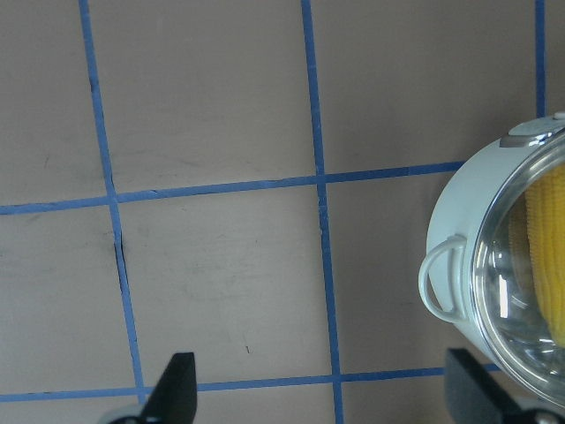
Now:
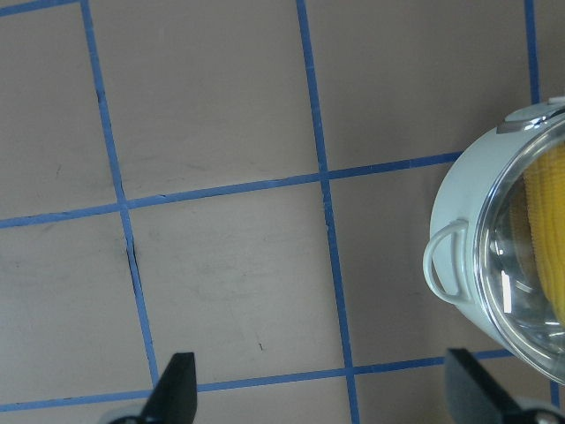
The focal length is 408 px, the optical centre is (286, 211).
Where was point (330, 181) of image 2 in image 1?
[327, 185]
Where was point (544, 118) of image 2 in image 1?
[549, 135]
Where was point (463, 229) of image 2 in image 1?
[461, 246]
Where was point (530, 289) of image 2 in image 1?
[524, 304]
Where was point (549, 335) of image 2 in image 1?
[542, 351]
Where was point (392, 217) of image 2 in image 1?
[388, 225]
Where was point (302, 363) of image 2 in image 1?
[289, 368]
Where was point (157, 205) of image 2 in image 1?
[148, 200]
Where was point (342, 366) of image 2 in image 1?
[329, 372]
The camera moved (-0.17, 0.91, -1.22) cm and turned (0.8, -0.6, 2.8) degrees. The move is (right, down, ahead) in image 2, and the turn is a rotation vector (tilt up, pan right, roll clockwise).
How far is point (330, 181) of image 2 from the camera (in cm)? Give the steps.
In image 1: (327, 185)
Lens distortion: small
With the camera's turn undone = (327, 185) rotated by (-0.8, 0.6, -2.8) degrees = (330, 189)
Disparity in y = 189 − 181 = 8 px, too small to triangulate
Depth by eye ≈ 46.8 cm
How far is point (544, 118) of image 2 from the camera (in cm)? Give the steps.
In image 1: (549, 135)
Lens distortion: small
With the camera's turn undone = (549, 135) rotated by (-0.8, 0.6, -2.8) degrees = (550, 127)
Disparity in y = 127 − 118 = 9 px, too small to triangulate
Depth by eye ≈ 33.7 cm
